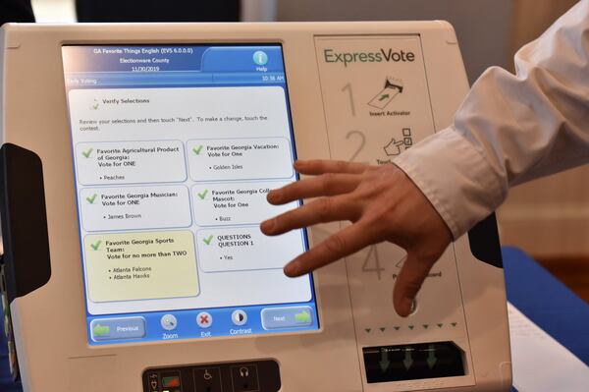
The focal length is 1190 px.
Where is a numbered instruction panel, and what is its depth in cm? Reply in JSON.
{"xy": [377, 138], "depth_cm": 122.3}
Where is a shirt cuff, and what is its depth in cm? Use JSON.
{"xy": [455, 179], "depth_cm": 113.3}
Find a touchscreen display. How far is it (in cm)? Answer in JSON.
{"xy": [183, 192], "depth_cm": 116.2}
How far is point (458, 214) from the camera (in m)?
1.13
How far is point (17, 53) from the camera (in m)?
1.17
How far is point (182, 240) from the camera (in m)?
1.15
